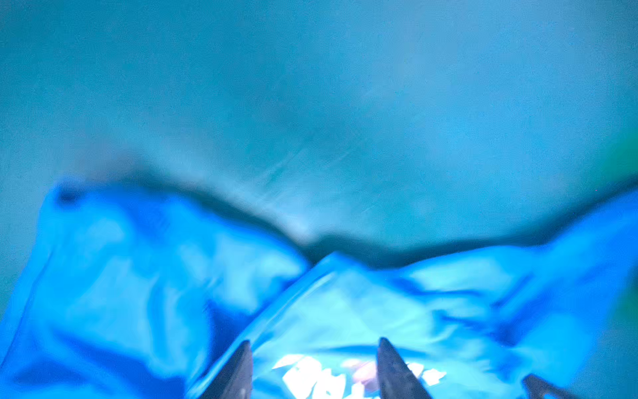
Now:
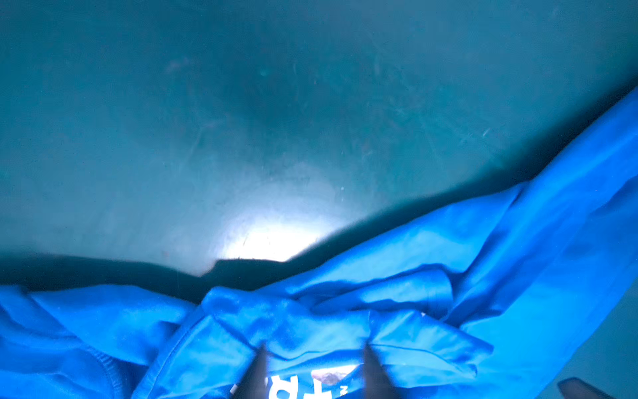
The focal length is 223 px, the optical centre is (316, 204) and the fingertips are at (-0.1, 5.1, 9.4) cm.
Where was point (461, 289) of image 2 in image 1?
[491, 314]
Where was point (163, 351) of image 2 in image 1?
[279, 298]
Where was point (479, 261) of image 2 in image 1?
[507, 294]
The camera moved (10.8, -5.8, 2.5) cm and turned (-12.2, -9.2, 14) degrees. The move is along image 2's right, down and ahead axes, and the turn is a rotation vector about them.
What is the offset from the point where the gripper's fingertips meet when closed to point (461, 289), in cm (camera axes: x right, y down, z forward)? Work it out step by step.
Same point in image 1: (491, 314)
Lens distortion: small
With the camera's turn undone = (491, 314) rotated by (12.2, 9.2, -14) degrees = (562, 220)
Parallax in x = 562 - 461 = 101 px
Pixels from centre = 562 - 316 = 246 px
Depth = (focal length * move right - pixels from centre * move ahead) / parallax = (223 * 10.8 - 246 * 2.5) / 101 = (2408.4 - 615) / 101 = 1793.4 / 101 = 17.8 cm
Right of the camera ≈ 11.6 cm
Down from the camera ≈ 6.4 cm
Offset = (right, down, depth) - fingertips = (11.6, 6.4, 17.8) - (-0.1, 5.1, 9.4) = (11.7, 1.3, 8.4) cm
Between the fingers? no
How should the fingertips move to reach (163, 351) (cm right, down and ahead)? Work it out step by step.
Same point in image 1: (279, 298)
Lens distortion: small
With the camera's turn undone = (279, 298) rotated by (12.2, 9.2, -14) degrees = (333, 247)
Parallax in x = 333 - 163 = 170 px
Pixels from centre = 333 - 316 = 17 px
Depth = (focal length * move right - pixels from centre * move ahead) / parallax = (223 * 10.8 - 17 * 2.5) / 170 = (2408.4 - 42.5) / 170 = 2365.9 / 170 = 13.9 cm
Right of the camera ≈ -9.6 cm
Down from the camera ≈ 8.6 cm
Offset = (right, down, depth) - fingertips = (-9.6, 8.6, 13.9) - (-0.1, 5.1, 9.4) = (-9.5, 3.5, 4.5) cm
Between the fingers? no
